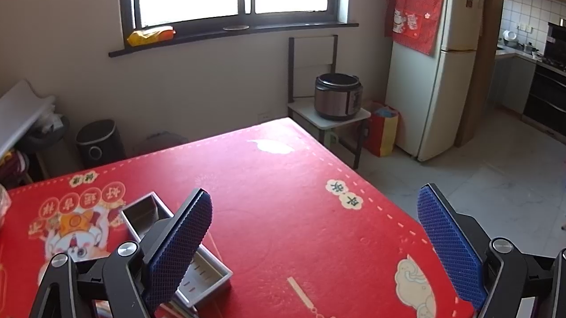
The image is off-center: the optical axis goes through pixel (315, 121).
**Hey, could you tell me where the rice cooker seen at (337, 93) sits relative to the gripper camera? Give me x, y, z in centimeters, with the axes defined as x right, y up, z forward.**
(14.2, 13.8, 148.7)

